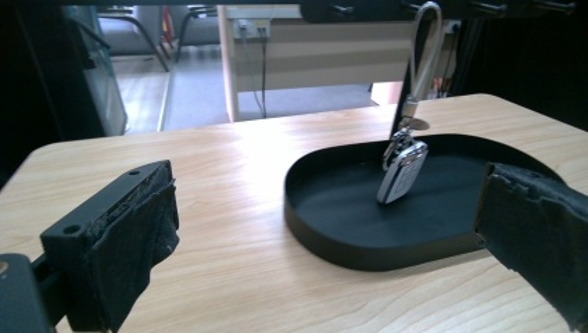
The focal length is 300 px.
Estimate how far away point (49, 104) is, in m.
1.02
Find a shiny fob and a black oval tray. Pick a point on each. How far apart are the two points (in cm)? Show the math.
Shiny fob: pixel (402, 169), depth ≈ 28.4 cm
Black oval tray: pixel (366, 235), depth ≈ 27.7 cm
Difference in the image plane ≈ 7.0 cm
Depth difference = 28.4 − 27.7 = 0.7 cm
Distance = √(difference in the image plane² + depth difference²) = √(7.0² + 0.7²) = 7.0 cm
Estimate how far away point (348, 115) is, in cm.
51.1
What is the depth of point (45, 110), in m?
1.03
